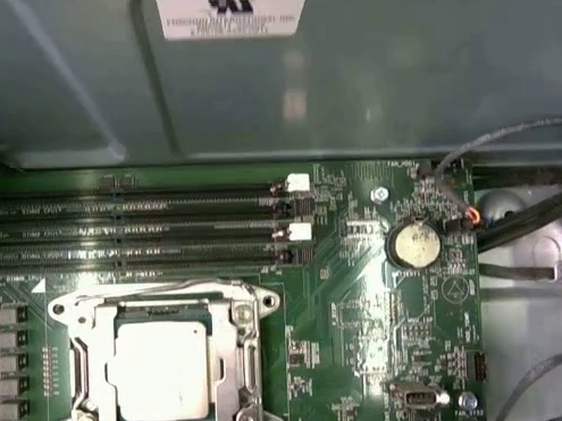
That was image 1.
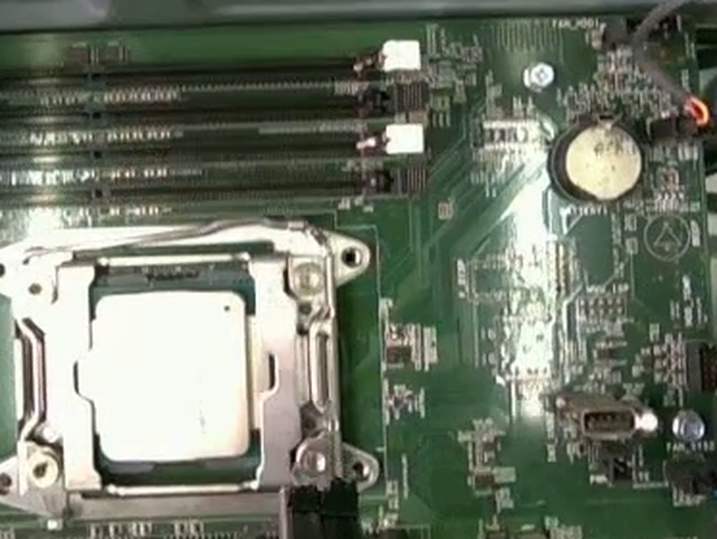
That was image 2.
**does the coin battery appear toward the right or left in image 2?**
Right

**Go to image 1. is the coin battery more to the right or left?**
Right

